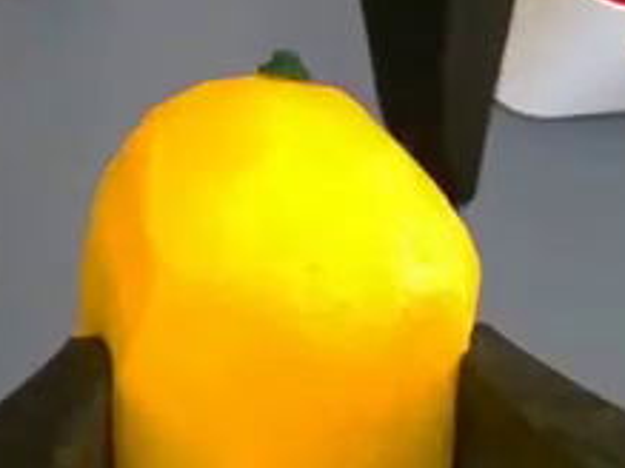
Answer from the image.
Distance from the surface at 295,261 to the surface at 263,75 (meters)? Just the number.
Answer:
0.030
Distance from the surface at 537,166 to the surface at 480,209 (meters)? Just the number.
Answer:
0.047
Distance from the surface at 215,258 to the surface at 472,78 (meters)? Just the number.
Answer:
0.049
